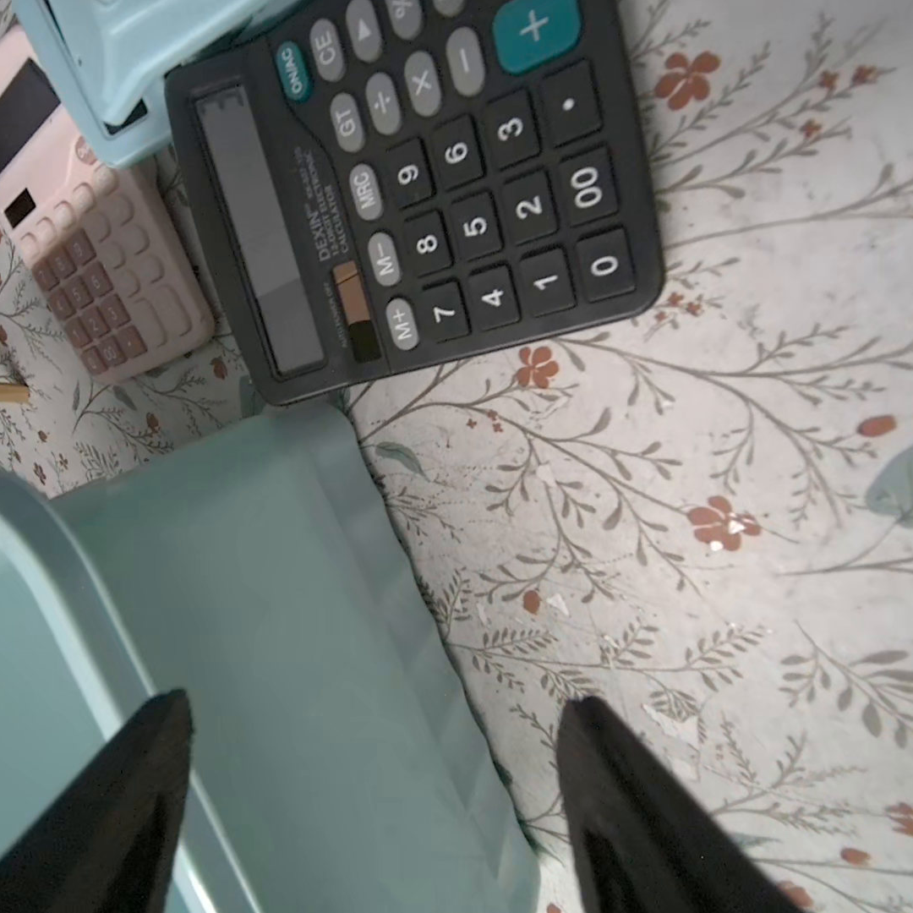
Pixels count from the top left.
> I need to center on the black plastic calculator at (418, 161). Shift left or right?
right
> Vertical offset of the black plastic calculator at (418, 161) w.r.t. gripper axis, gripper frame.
7.1 cm up
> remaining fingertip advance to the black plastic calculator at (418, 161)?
13.2 cm
